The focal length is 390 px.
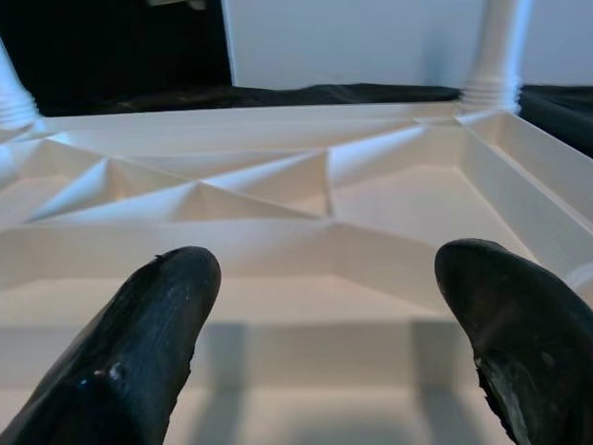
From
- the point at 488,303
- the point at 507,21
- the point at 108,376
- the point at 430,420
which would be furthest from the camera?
the point at 507,21

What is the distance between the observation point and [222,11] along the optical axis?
0.625 m

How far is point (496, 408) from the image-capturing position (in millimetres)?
77

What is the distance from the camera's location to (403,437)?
0.399 ft

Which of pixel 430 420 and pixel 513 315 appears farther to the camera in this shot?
pixel 430 420

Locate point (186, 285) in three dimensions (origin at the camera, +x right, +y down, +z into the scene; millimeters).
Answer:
(-23, 13, 80)

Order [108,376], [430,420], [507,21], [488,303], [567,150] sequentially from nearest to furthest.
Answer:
[108,376]
[488,303]
[430,420]
[567,150]
[507,21]

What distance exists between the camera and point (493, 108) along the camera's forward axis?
33.9 centimetres

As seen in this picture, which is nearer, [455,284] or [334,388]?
[455,284]

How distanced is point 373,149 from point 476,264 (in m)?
0.223

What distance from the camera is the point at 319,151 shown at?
0.913 ft

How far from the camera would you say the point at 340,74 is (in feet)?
2.039

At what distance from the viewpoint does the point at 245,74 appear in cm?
65.7

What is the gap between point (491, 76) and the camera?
0.338 m

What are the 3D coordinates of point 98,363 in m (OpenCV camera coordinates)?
(-0.029, 0.021, 0.058)

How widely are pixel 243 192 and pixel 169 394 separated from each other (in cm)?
20.2

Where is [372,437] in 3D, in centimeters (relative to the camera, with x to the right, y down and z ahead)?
(2.4, 6.8, 12.3)

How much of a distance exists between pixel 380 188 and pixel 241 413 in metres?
0.192

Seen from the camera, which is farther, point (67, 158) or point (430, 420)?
point (67, 158)

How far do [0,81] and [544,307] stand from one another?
48.2cm

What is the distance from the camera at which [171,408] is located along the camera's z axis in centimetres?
7.5

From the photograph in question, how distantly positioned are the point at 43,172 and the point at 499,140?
38.3 centimetres

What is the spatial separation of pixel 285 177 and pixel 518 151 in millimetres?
179
